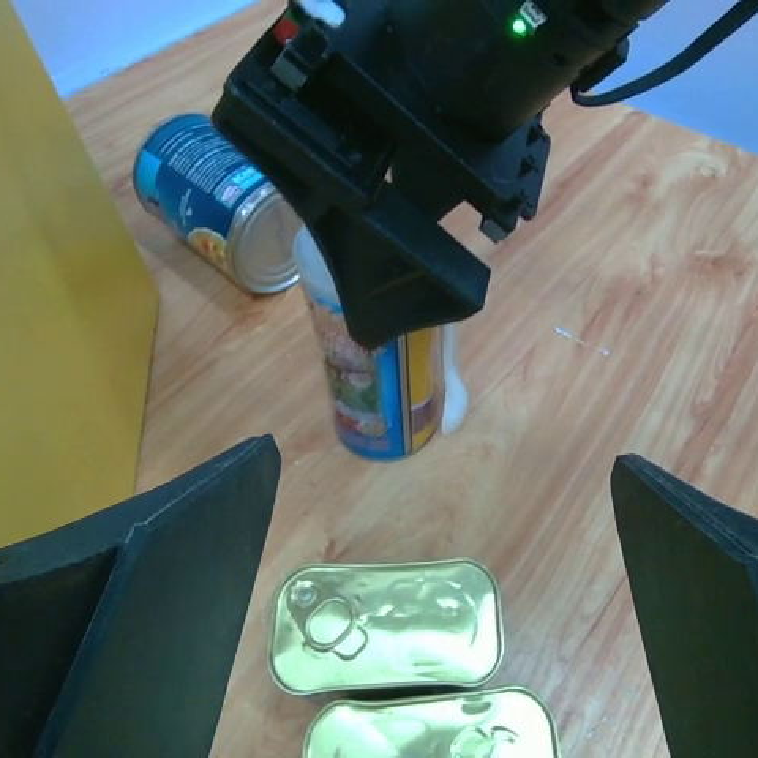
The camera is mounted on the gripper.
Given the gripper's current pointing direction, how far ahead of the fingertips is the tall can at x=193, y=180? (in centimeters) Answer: 27
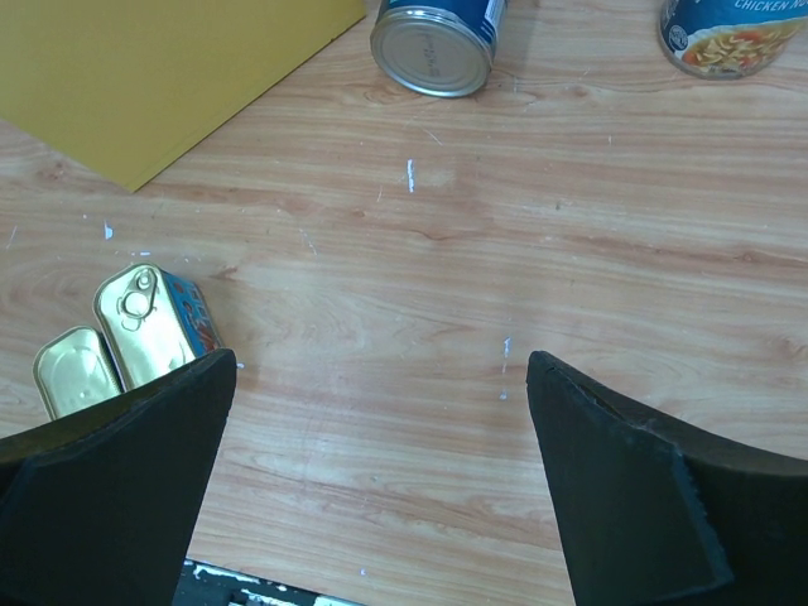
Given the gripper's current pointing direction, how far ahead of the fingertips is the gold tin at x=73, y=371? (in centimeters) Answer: 9
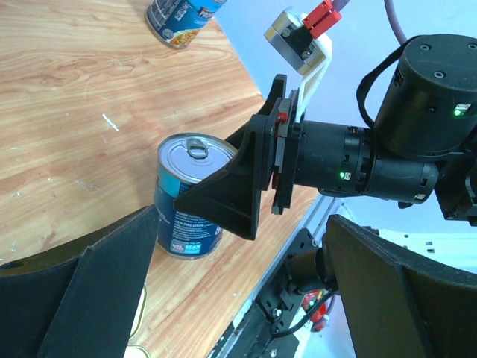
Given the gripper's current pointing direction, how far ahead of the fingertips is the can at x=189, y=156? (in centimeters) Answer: 11
